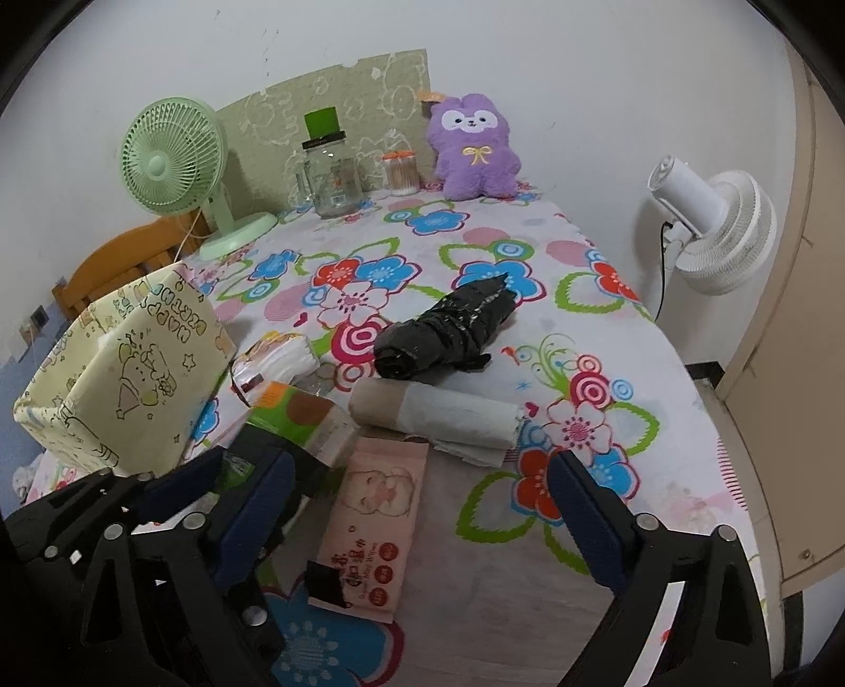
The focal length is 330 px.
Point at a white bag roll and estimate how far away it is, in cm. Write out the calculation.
Position in the image: (438, 417)
Opposite edges: (428, 441), (440, 388)
Apparent size = √((440 - 428)² + (441 - 388)²) = 54 px
Actual size ≈ 2.9 cm
Depth = focal length × actual size / apparent size = 330 × 2.9 / 54 = 17.7 cm
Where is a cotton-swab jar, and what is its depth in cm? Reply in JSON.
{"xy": [401, 172], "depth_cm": 48.4}
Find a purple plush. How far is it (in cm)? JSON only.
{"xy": [472, 150], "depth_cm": 41.3}
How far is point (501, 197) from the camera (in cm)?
44.9
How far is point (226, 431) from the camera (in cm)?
19.4
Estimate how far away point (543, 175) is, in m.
0.540
